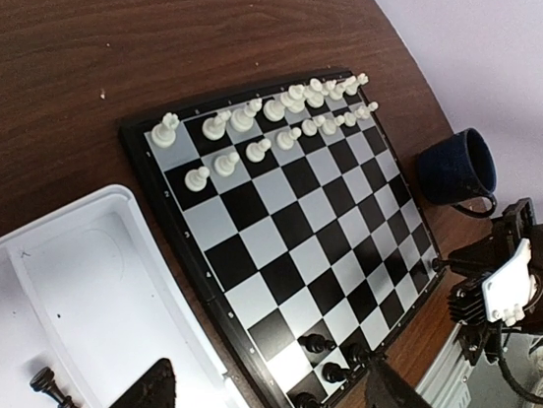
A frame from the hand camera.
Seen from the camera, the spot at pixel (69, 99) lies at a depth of 214 mm.
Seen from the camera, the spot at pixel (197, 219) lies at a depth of 231 mm.
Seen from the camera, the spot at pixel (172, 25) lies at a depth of 279 mm.
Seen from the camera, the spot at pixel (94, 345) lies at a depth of 183 mm.
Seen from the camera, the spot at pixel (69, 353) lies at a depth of 172 mm.
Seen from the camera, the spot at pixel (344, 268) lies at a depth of 288 mm.
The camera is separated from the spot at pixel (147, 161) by 222 mm.
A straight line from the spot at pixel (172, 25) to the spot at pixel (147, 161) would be 153 mm long.
